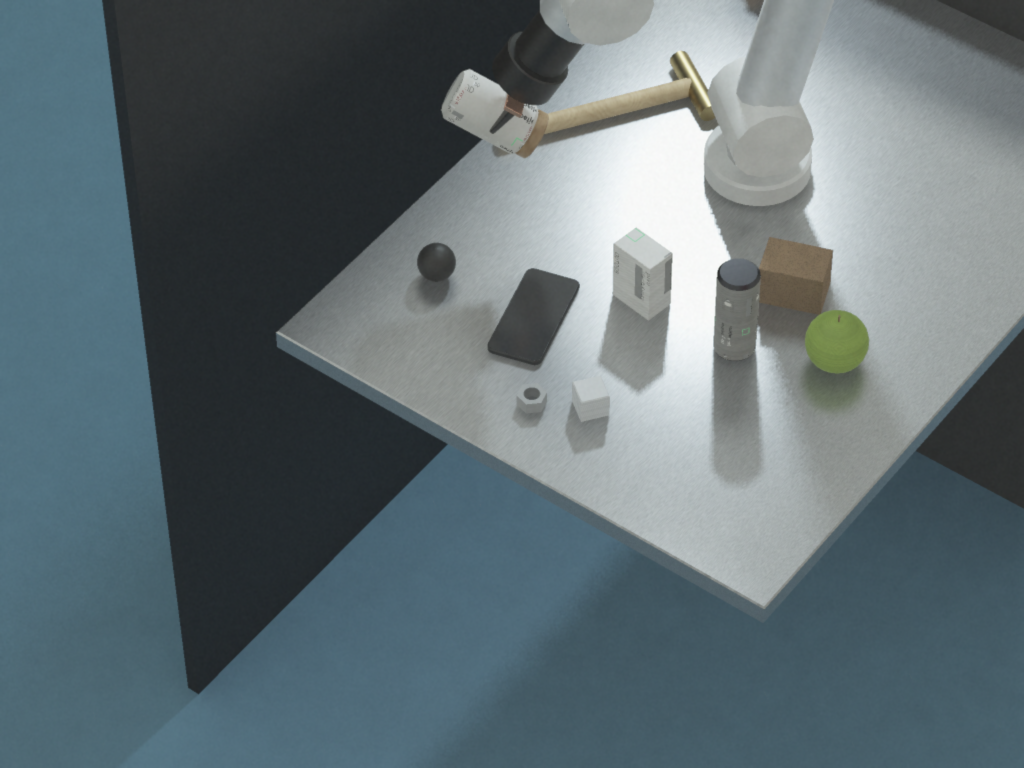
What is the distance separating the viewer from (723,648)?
17.118 feet

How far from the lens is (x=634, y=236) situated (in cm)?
439.8

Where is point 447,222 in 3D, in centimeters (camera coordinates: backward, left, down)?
(-454.5, 8.2, -20.4)

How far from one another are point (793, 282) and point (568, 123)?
0.42m

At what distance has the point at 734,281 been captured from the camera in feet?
14.07

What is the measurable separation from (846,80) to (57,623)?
1.44 meters

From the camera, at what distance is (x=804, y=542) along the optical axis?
419.6cm

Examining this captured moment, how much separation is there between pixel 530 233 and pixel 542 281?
92 mm

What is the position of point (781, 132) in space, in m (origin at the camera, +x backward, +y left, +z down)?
(-4.480, -0.336, -0.314)

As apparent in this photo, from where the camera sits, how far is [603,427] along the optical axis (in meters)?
4.32

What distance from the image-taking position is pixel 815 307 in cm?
442.6

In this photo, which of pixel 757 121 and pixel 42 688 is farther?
pixel 42 688

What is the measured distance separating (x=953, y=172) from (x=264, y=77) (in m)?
0.89

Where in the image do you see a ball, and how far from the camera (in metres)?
(436, 262), 4.441 metres

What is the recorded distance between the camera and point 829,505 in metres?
4.23

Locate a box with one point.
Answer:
(642, 273)

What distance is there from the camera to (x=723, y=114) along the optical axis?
177.62 inches

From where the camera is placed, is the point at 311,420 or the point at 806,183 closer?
the point at 806,183
